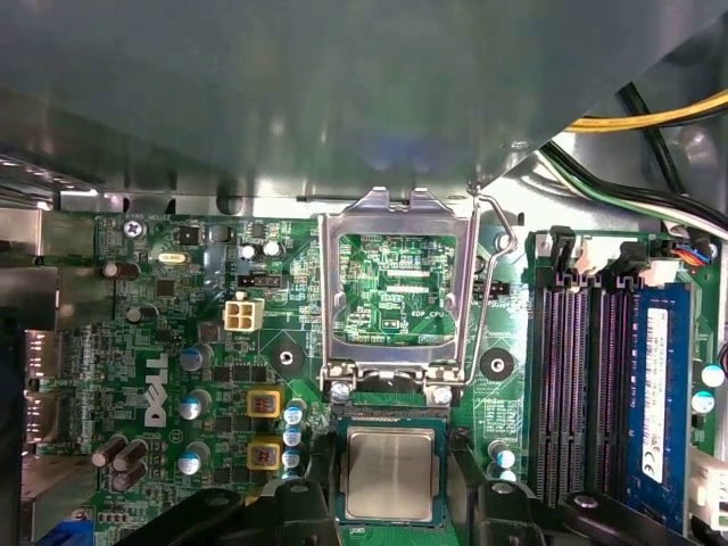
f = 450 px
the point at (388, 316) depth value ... 16.0 centimeters
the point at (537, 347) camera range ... 16.0 centimeters
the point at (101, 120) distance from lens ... 8.7 centimeters
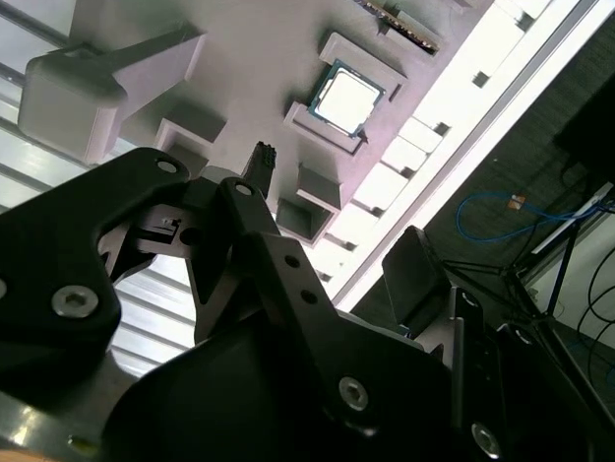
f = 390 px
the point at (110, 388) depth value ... 6.2 centimeters
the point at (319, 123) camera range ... 26.2 centimeters
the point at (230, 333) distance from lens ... 7.7 centimeters
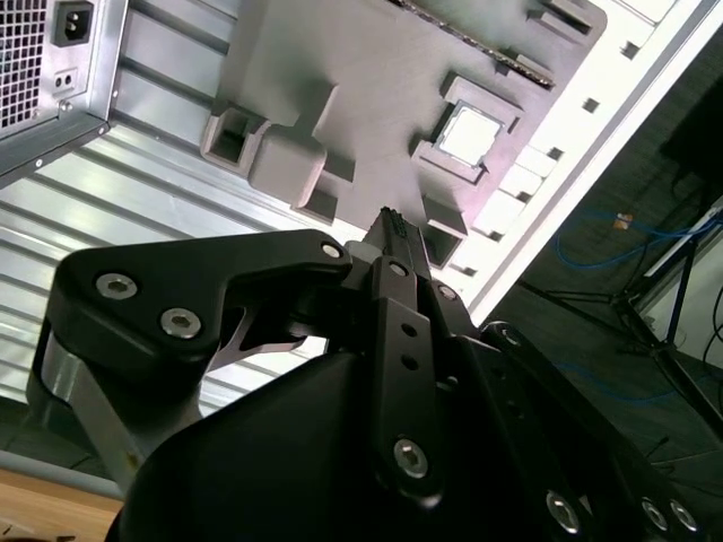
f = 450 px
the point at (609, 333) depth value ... 150.0 centimeters
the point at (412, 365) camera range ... 8.9 centimeters
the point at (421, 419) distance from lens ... 7.5 centimeters
